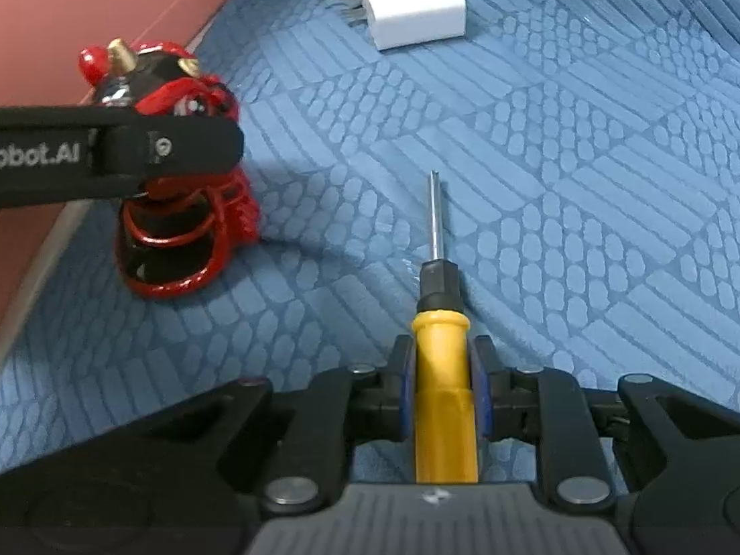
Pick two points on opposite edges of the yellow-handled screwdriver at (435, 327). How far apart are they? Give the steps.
True size ≈ 1.6 cm
Edge pixels: (412, 328), (469, 327)
Size in pixels = √((469 − 412)² + (328 − 327)²) = 57 px
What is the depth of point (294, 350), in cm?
17.3
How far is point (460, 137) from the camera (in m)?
0.23
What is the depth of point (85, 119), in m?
0.08
